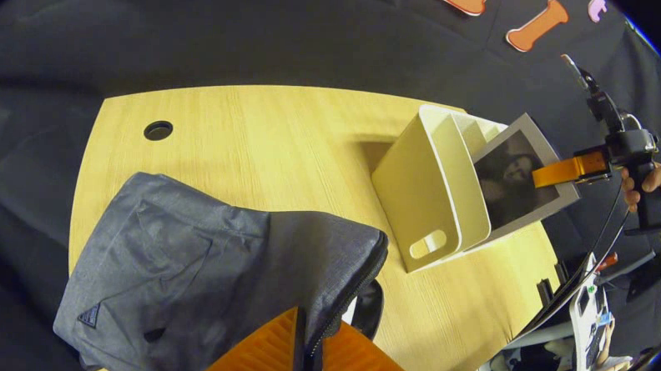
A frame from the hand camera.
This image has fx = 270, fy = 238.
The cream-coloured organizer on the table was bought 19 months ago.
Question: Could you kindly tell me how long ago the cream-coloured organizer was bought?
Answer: The cream-coloured organizer was bought 19 months ago.

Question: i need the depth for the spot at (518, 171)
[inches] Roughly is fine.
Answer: 14

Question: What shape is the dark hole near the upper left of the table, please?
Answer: Round, slightly oval from this angle

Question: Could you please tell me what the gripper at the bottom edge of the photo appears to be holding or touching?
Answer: It appears to be touching or gripping the edge of the dark grey fabric item.

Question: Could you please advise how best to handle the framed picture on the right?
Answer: Please hold it gently by its frame and avoid pressing on the picture surface.

